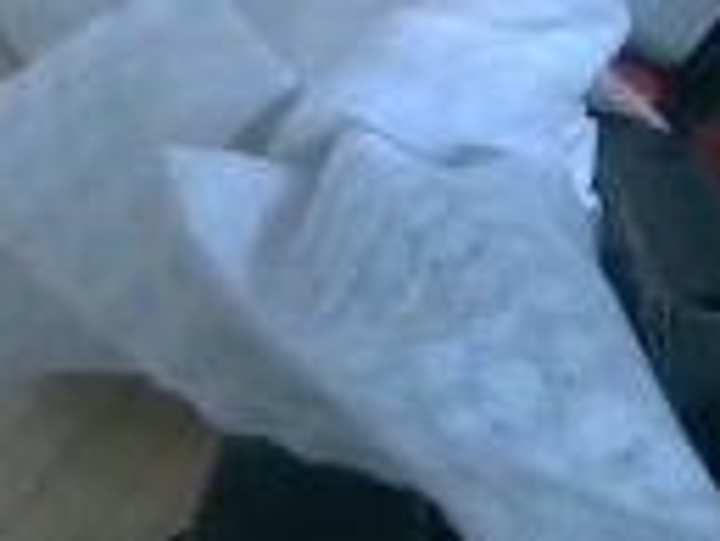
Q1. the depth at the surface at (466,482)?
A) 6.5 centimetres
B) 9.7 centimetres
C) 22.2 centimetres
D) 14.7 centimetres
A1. A

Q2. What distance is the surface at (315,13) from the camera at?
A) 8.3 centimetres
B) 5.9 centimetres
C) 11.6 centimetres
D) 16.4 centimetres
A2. A

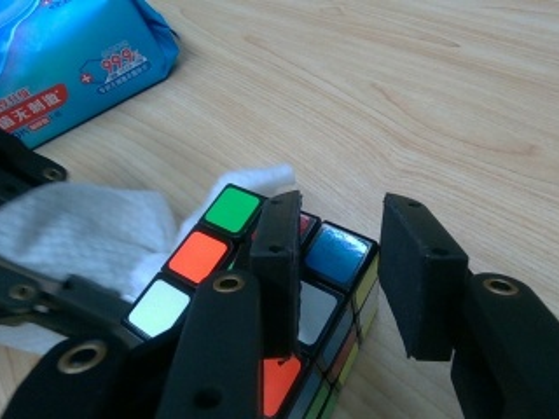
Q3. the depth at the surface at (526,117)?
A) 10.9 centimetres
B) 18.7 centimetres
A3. B

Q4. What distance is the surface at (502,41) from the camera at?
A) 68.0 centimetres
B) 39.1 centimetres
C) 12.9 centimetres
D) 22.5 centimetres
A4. D

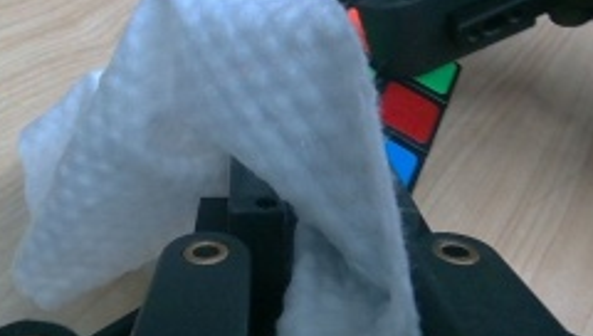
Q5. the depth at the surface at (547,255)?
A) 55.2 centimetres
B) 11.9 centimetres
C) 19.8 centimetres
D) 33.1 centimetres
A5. C

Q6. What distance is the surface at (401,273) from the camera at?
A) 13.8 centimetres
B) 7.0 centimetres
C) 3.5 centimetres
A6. B

